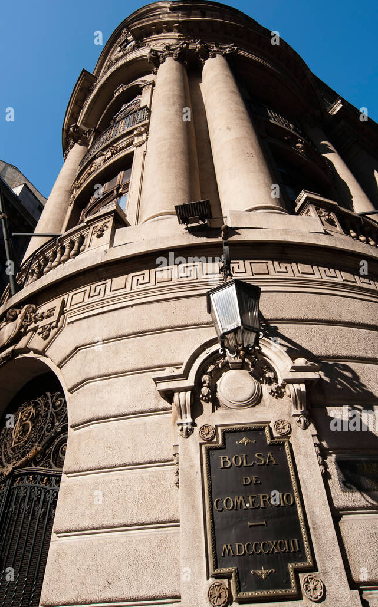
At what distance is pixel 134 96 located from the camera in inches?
614

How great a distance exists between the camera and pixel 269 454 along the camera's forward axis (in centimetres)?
455

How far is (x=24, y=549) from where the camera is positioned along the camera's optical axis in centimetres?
588

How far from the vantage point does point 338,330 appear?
5949 millimetres

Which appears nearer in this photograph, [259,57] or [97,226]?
[97,226]

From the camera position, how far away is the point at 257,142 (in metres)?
9.63

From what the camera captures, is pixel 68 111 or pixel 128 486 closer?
pixel 128 486

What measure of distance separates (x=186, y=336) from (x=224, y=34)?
47.1 feet

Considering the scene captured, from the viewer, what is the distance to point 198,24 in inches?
594

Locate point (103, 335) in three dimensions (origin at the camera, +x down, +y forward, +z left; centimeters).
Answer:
(47, 617, 130)

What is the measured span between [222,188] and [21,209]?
80.0ft

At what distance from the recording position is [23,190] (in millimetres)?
35769

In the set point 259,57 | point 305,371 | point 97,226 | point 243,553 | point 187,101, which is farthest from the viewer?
point 259,57

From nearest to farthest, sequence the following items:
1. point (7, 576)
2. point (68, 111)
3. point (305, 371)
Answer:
1. point (305, 371)
2. point (7, 576)
3. point (68, 111)

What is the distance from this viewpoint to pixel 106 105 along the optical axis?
16.9 metres

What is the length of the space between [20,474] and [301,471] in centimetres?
469

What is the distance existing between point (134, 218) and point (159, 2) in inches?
505

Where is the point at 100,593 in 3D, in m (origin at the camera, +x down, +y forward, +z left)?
(2.94, 4.18, 0.90)

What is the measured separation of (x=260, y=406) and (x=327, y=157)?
12.4 m

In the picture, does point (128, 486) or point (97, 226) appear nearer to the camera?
point (128, 486)

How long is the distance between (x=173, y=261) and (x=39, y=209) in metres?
35.6

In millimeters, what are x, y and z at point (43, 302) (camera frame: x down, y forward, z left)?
(-21, 7474, 2680)

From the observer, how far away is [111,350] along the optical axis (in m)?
5.96
